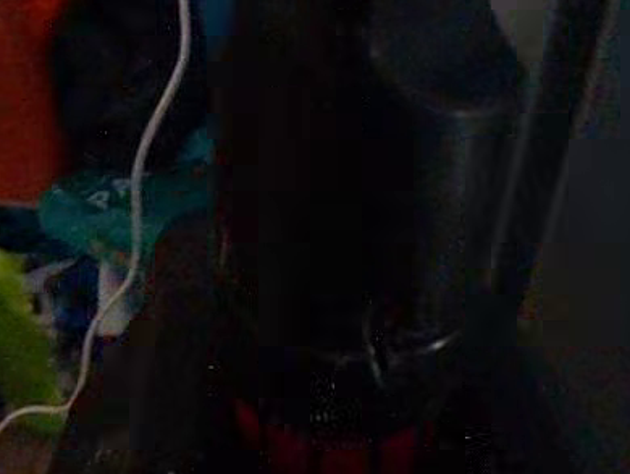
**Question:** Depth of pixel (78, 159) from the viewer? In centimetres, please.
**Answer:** About 62.1 cm

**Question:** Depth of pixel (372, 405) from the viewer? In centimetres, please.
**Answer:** About 5.9 cm

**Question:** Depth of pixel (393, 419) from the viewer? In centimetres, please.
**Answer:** About 6.0 cm

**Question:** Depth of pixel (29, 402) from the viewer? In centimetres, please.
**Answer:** About 85.4 cm

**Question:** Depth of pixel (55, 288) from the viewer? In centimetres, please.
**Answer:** About 74.0 cm

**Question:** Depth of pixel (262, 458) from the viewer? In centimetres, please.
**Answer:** About 6.4 cm

